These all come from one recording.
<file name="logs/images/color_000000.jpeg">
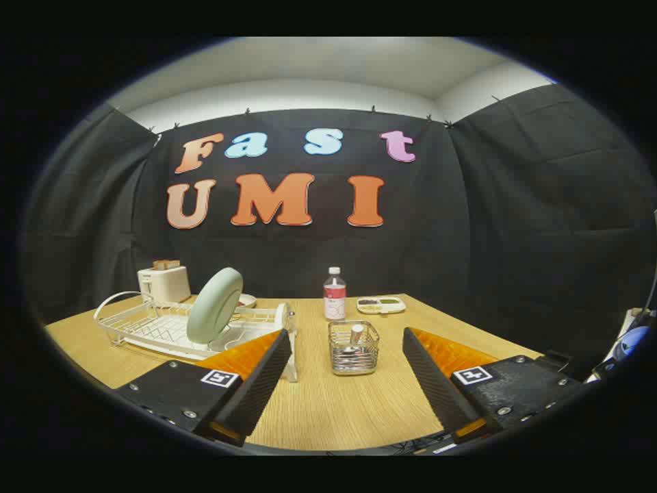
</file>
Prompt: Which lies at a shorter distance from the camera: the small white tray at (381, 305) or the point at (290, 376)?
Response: The point at (290, 376)

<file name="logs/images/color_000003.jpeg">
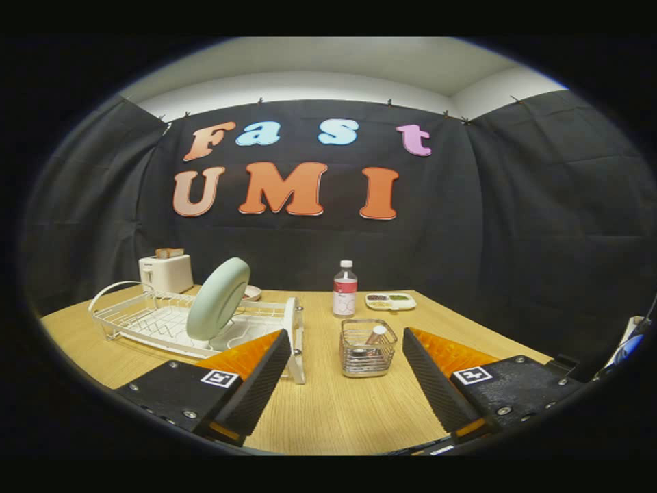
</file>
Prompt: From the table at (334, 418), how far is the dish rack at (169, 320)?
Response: 46.4 cm

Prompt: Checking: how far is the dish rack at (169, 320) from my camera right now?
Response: 42.0 cm

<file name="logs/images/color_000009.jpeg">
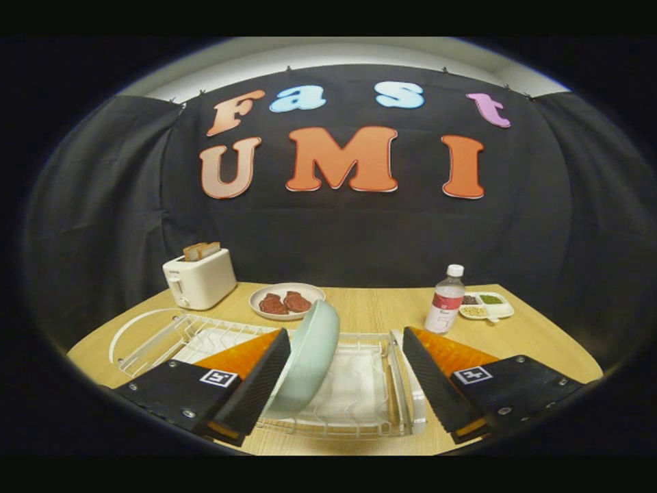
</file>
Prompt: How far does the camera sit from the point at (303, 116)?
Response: 64.6 cm

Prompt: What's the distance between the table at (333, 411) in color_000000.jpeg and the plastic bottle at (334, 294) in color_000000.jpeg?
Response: 38.6 cm

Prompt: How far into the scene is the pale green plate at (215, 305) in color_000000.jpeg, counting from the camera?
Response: 29.3 cm

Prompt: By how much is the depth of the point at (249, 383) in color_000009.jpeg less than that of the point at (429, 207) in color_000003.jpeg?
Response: 82.3 cm

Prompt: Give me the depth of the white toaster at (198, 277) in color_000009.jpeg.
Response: 49.2 cm

